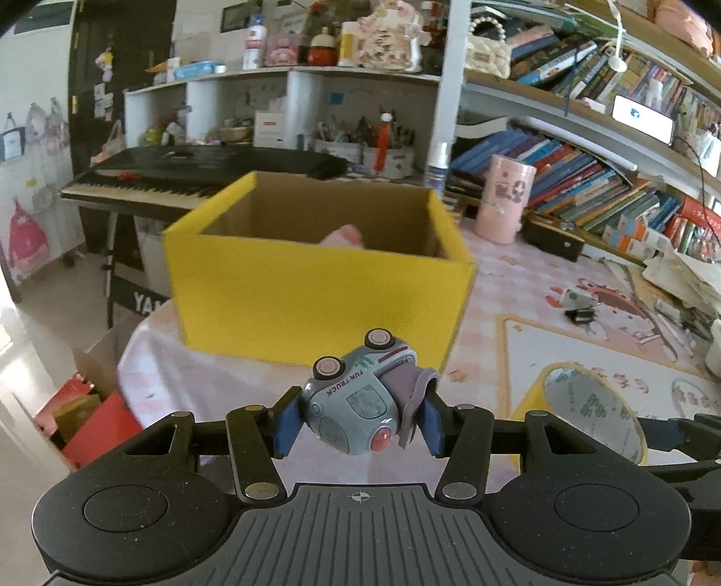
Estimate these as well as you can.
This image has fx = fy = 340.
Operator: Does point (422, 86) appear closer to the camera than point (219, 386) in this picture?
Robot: no
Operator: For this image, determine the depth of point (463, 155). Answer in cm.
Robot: 71.2
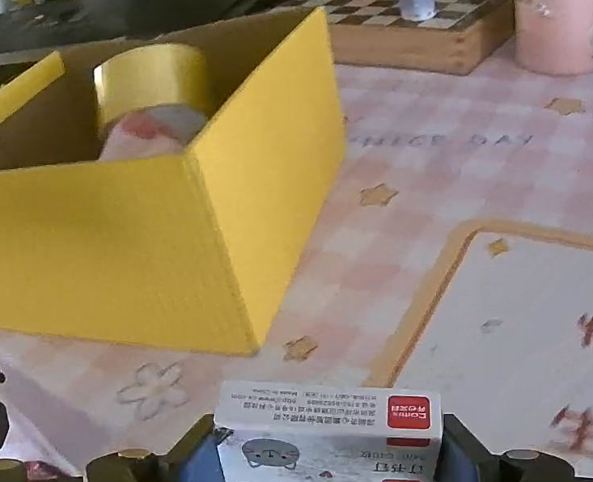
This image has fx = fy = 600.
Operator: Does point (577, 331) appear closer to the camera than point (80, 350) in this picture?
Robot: yes
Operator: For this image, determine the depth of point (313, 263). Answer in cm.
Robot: 35.9
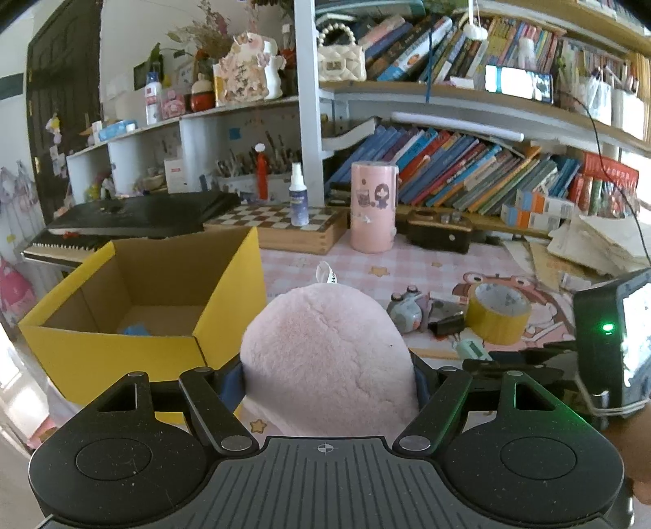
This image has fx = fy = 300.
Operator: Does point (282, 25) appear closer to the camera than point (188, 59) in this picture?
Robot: yes
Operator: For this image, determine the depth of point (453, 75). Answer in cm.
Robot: 51.7
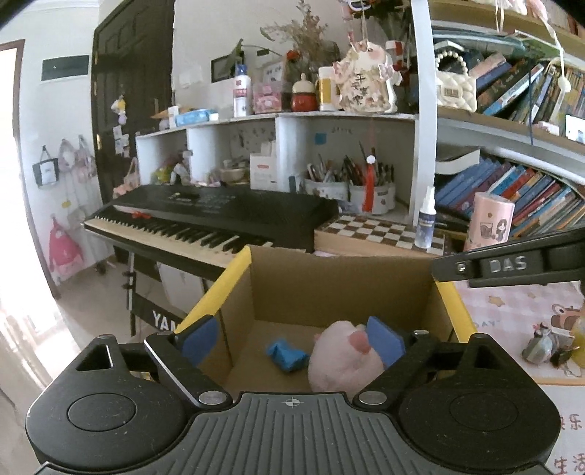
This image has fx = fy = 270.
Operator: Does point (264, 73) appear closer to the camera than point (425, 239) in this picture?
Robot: no
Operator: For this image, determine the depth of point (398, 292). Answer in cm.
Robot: 31.4
